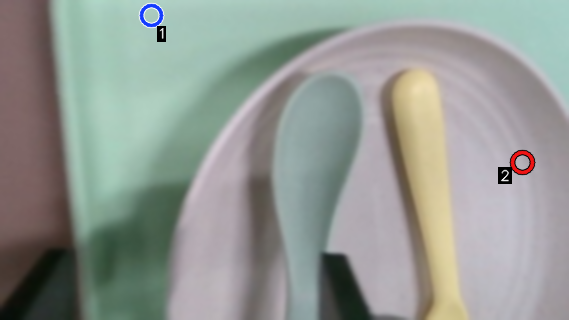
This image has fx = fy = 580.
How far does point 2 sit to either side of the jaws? Right by 0.140 m.
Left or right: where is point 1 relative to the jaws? Left.
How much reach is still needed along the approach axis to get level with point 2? 0.093 m.
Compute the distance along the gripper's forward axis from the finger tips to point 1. 0.052 m.
